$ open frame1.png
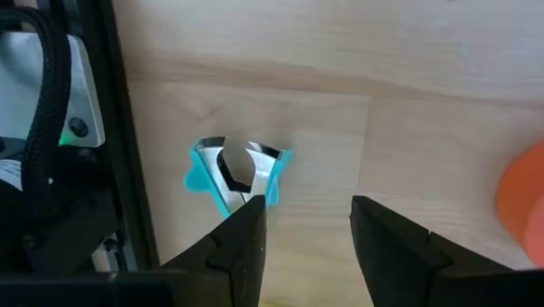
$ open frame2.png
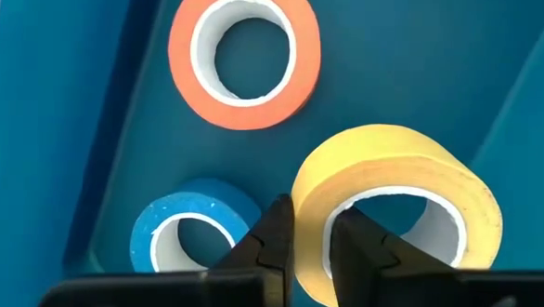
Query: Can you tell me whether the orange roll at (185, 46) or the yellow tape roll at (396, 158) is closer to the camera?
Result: The yellow tape roll.
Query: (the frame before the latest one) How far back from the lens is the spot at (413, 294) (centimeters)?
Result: 6.5 centimeters.
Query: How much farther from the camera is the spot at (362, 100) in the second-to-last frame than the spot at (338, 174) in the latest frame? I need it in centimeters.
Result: 4.8 centimeters.
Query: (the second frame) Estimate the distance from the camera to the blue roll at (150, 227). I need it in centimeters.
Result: 13.0 centimeters.
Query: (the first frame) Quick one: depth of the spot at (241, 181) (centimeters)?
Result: 15.9 centimeters.
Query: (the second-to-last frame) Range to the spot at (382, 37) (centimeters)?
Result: 11.6 centimeters.
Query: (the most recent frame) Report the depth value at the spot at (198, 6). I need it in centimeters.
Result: 11.1 centimeters.
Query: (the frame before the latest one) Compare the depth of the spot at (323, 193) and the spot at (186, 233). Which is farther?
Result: The spot at (186, 233).
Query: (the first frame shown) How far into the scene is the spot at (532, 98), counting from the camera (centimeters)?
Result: 11.3 centimeters.
